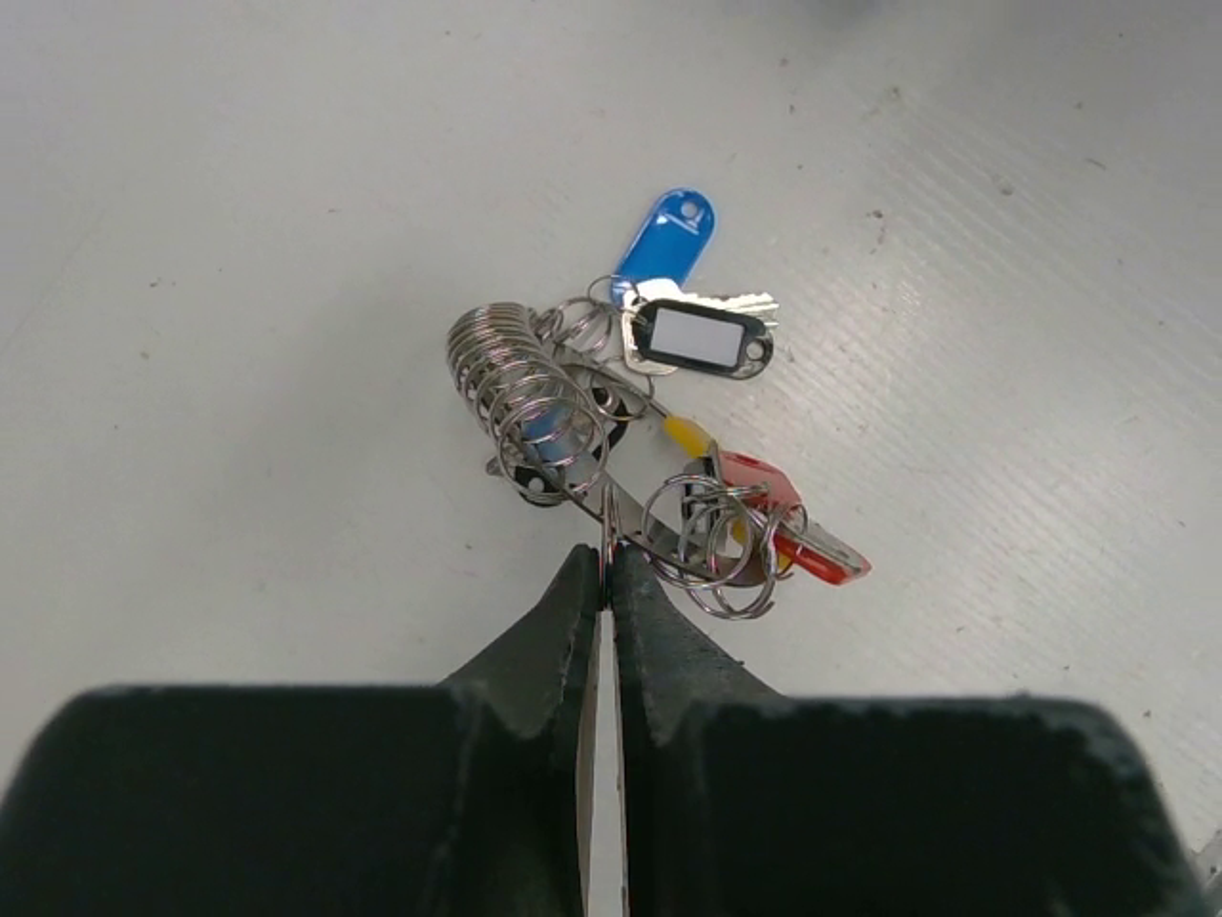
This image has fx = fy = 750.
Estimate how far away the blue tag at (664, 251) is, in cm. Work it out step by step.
True span ≈ 2.3 cm
Endpoints: (636, 235), (692, 268)
Span in the image = sqrt((692 - 636)^2 + (268 - 235)^2) = 65 px
Distance from the camera = focal length * true span / span in the image = 750 * 2.3 / 65 = 26.5 cm
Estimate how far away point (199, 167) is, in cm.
28.1
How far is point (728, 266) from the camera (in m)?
0.260
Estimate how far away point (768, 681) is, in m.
0.257
